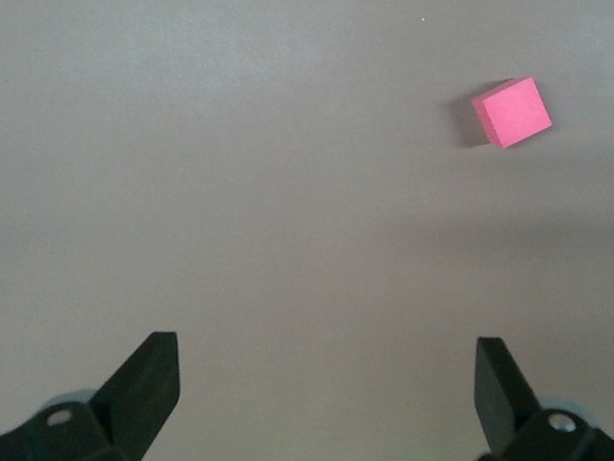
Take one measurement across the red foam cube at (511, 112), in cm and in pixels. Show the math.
Actual size ~ 6.5 cm
Edges: (499, 85), (524, 138)
Size in pixels = sqrt((524 - 499)**2 + (138 - 85)**2) = 59 px
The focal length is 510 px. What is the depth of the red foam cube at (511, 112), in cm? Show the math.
Distance from the camera = focal length * actual size / size in pixels = 510 * 6.5 / 59 = 56.2 cm
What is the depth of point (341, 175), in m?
0.629
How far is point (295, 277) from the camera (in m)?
0.651
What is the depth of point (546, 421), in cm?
10.6
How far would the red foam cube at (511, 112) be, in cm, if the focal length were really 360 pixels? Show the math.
Distance from the camera = focal length * actual size / size in pixels = 360 * 6.5 / 59 = 39.7 cm
